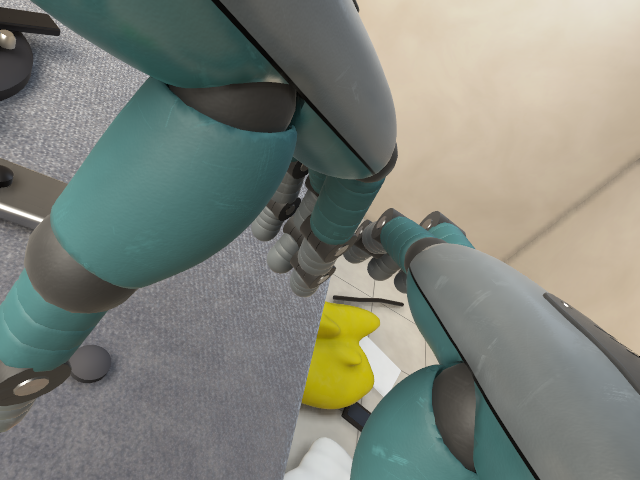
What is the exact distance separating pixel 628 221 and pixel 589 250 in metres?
0.187

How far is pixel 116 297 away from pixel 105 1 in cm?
5.7

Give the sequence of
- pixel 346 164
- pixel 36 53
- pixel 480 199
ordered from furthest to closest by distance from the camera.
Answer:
pixel 480 199
pixel 36 53
pixel 346 164

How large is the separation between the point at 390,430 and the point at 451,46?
1982 mm

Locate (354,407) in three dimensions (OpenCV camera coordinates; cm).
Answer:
(11.9, 57.8, 150.5)

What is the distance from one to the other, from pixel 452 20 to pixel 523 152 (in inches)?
26.86

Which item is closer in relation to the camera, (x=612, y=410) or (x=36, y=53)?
(x=612, y=410)

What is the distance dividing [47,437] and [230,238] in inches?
17.26

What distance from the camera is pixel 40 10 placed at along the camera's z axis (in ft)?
2.669

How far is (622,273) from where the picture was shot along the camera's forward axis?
169.5cm

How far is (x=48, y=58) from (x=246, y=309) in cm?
55.2

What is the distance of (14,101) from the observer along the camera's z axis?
63.9 centimetres

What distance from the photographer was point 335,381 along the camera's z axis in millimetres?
1418

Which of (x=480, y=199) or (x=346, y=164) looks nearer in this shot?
(x=346, y=164)

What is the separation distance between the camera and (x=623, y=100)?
5.961 ft

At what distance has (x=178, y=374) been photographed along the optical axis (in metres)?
0.510

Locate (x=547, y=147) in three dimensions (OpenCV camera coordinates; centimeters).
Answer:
(103.6, -42.1, 198.6)

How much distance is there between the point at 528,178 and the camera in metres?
2.088

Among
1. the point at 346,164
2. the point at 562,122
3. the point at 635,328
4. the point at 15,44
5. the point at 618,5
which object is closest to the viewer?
the point at 346,164

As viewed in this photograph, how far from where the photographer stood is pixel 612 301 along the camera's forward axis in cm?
166.7

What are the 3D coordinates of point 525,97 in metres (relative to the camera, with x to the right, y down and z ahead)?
(0.884, -0.613, 1.876)

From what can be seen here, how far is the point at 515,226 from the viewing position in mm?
2253

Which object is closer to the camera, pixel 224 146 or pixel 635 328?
pixel 224 146
